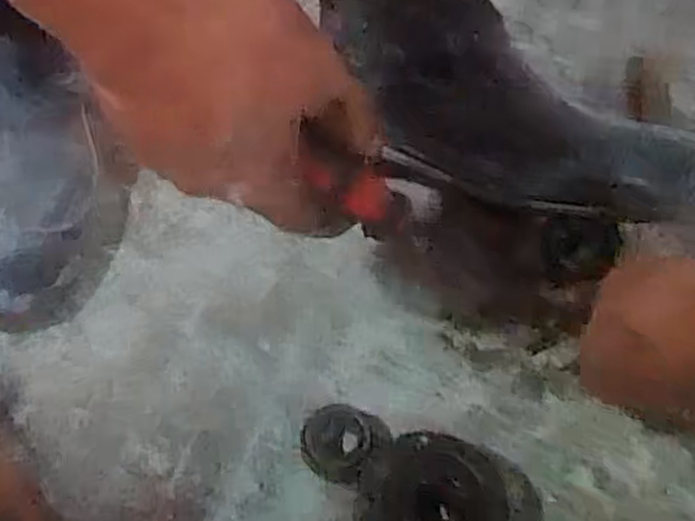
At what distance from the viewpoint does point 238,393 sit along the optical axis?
0.391 metres

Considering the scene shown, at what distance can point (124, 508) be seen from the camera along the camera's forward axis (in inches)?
13.84

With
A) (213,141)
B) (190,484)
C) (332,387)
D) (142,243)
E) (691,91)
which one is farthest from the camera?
(691,91)

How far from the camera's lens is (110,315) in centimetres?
41.9

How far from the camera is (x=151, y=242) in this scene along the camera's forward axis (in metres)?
0.450

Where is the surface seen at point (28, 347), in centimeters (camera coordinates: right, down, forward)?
(-17.6, 4.8, 40.2)

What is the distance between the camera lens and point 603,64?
1.828ft

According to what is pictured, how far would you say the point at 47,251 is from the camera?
1.363 ft

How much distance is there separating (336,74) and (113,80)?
0.273 ft

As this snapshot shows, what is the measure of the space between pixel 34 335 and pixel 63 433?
0.209 feet

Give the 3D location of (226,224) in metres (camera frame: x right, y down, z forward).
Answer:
(-0.075, -0.022, 0.457)

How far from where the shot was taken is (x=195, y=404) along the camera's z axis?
386 mm

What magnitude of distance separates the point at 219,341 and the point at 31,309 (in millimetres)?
104

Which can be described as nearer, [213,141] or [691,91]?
[213,141]

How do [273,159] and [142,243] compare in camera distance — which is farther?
[142,243]

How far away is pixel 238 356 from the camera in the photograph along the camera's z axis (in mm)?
405

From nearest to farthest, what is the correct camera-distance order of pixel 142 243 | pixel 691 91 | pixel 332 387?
1. pixel 332 387
2. pixel 142 243
3. pixel 691 91

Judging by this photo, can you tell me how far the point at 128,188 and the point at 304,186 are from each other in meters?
0.220

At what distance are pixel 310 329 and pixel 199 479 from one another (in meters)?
0.104

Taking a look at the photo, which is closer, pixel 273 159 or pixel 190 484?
pixel 273 159

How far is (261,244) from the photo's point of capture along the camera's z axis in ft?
1.476

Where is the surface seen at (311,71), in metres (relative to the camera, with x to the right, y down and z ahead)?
(-0.013, -0.067, 0.265)

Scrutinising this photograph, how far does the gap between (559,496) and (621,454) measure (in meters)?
0.042
